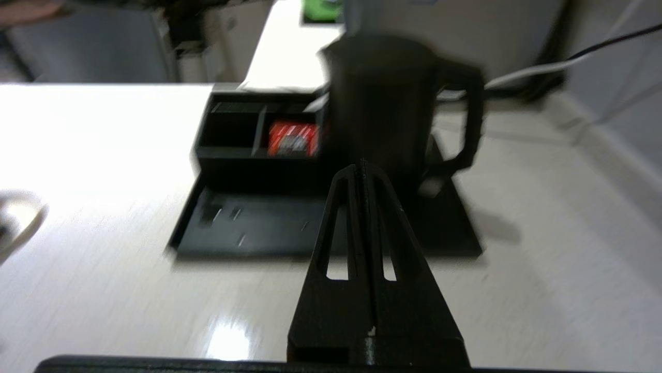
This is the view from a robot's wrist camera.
Query: Guess how far the tall black kettle is from the lens. Report lengths in mm.
Result: roughly 311 mm
Query: Is the breadth of the tall black kettle smaller than 200 mm?
Result: yes
